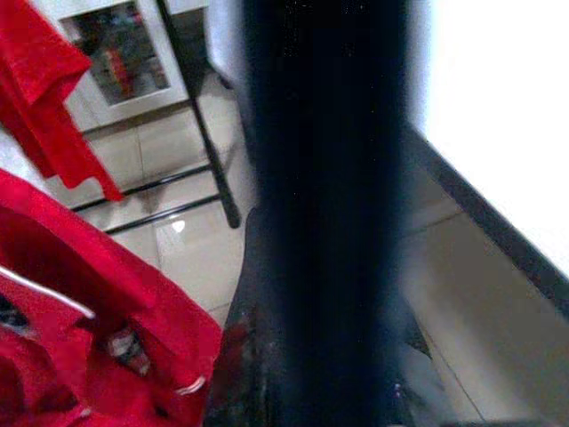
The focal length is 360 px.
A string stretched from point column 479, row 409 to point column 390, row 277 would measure 75 centimeters.
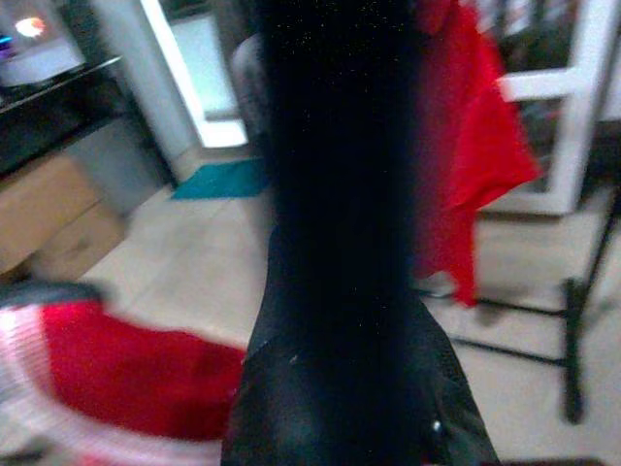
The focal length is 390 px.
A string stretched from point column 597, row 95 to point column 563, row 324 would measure 52 centimeters.
